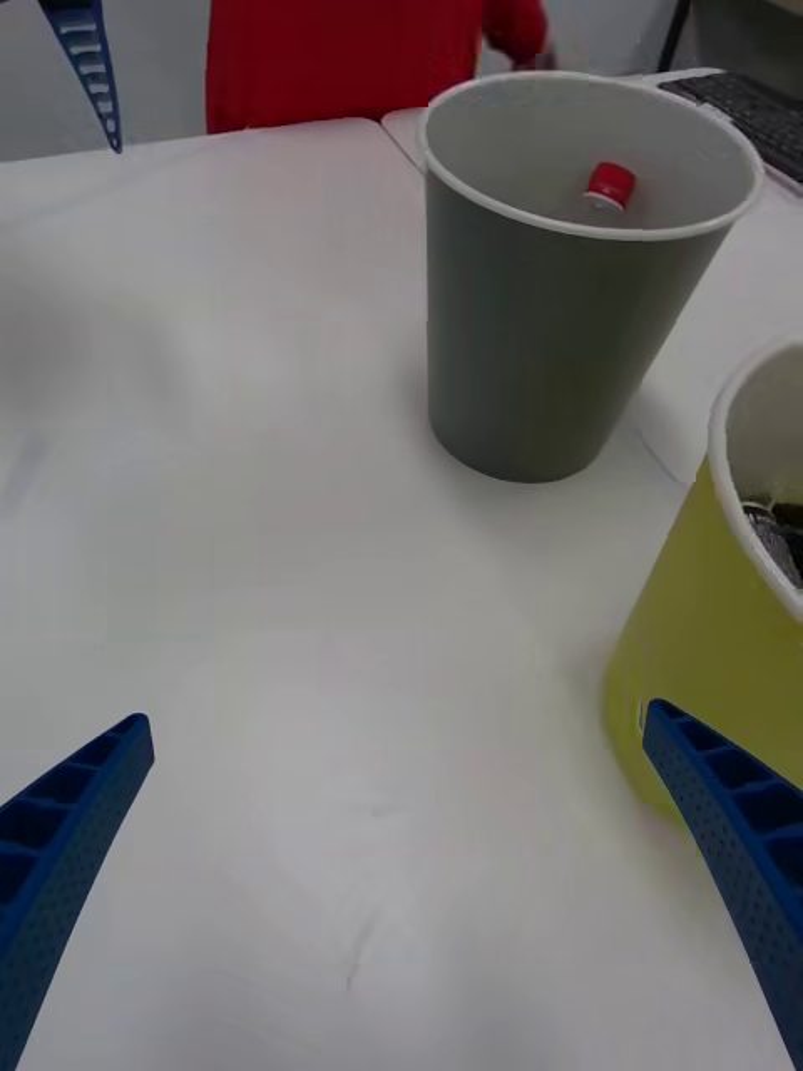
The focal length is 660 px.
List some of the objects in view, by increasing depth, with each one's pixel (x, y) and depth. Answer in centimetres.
1. yellow bucket: [715, 630]; 26.4 cm
2. gray bucket: [542, 328]; 39.3 cm
3. plastic bottle: [611, 186]; 46.1 cm
4. red chair: [271, 62]; 80.7 cm
5. black keyboard: [770, 119]; 90.1 cm

